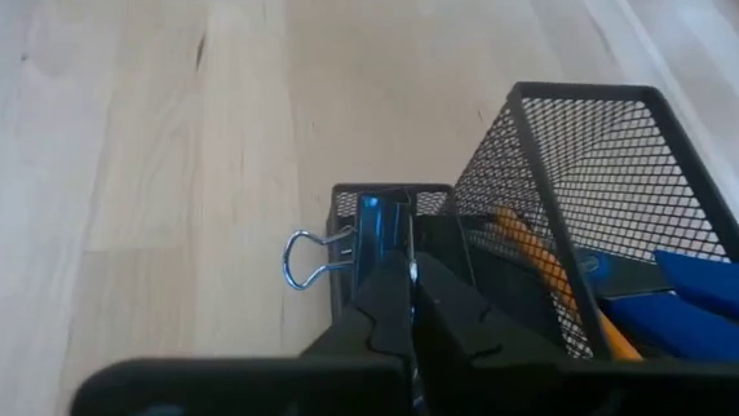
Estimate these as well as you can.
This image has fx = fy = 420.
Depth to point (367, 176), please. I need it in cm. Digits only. 21.9
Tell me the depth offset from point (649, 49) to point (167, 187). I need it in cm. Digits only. -10.6
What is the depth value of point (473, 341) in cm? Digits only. 6.4
